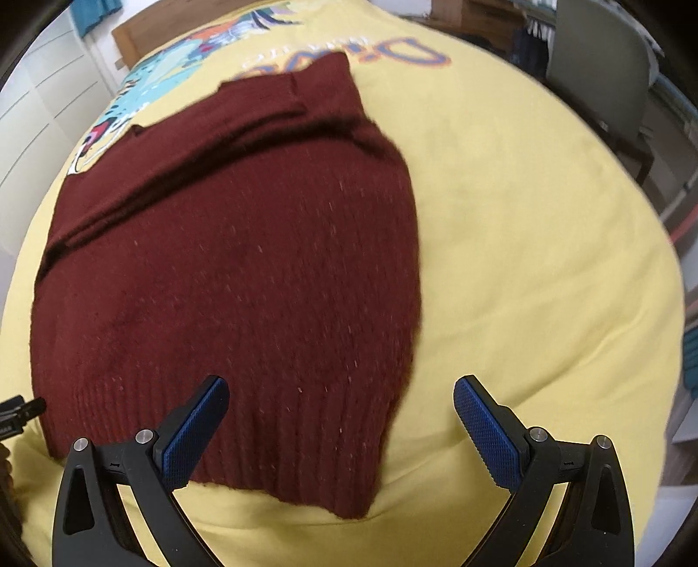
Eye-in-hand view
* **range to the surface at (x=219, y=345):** 14.4 cm.
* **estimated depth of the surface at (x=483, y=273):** 15.1 cm.
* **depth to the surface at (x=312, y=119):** 18.5 cm.
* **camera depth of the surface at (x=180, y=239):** 17.3 cm.
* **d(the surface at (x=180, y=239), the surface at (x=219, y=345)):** 9.3 cm.
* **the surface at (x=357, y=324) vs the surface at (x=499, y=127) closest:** The surface at (x=357, y=324).
